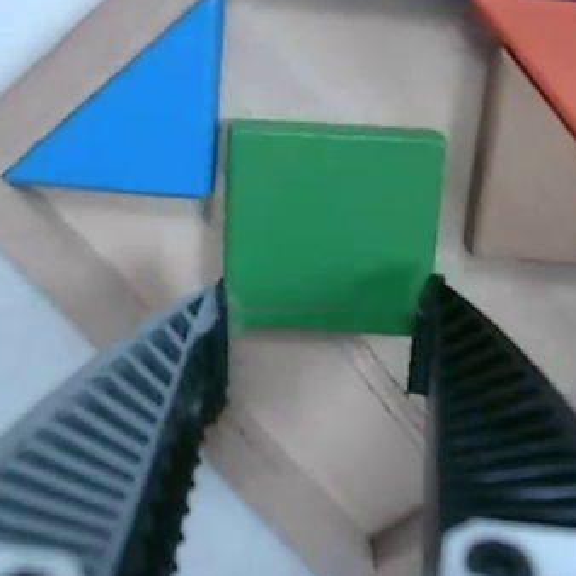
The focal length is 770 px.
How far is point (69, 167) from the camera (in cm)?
12.9
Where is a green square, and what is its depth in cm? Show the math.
Location: (333, 210)
Edges: (225, 227), (436, 234)
Span in the image = sqrt((436 - 225)**2 + (234 - 227)**2) = 211 px
Actual span ~ 3.5 cm
Depth = focal length * actual span / span in the image = 770 * 3.5 / 211 = 12.8 cm
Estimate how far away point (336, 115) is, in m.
0.132
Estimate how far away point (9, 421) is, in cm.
15.0
